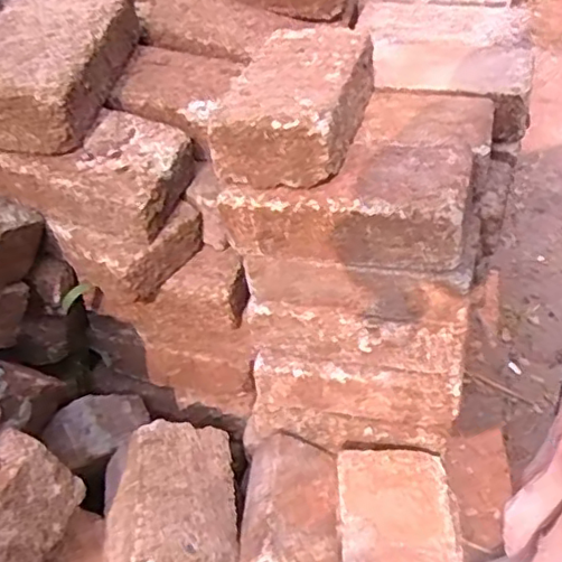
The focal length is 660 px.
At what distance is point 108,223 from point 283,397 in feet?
0.83

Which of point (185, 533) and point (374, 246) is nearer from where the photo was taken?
point (374, 246)

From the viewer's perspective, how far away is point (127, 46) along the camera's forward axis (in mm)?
673

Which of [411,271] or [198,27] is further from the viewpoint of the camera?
[198,27]

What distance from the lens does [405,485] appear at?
629 mm

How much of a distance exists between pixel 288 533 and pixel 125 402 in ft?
0.77

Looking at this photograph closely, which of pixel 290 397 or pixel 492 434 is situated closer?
pixel 290 397

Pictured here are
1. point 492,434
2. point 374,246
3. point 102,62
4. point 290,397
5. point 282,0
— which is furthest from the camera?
point 492,434

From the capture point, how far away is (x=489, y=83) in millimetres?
672

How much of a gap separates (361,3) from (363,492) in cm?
60.1

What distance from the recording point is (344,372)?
65.2cm

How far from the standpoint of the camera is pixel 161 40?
718 millimetres

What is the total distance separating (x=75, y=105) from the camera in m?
0.56

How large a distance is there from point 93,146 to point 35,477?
0.28m

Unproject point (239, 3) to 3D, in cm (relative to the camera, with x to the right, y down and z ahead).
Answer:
(-4.9, -32.4, 77.2)

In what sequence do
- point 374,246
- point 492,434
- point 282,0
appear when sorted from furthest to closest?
1. point 492,434
2. point 282,0
3. point 374,246

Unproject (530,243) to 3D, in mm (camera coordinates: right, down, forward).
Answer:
(539, -81, 1403)

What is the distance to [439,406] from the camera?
0.64 metres

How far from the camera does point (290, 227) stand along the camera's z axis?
564 millimetres

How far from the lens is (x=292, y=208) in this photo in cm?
55.2

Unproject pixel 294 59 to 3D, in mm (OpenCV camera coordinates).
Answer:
(13, -204, 606)

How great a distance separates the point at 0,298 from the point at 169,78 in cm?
26.8

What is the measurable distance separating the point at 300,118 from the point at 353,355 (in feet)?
0.80
